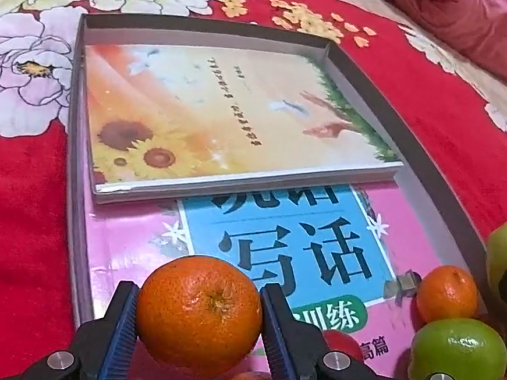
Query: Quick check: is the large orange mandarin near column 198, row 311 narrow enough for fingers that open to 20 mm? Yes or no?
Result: no
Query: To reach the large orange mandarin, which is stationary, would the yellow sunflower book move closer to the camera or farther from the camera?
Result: closer
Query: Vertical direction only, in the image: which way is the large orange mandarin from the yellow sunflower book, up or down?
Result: down
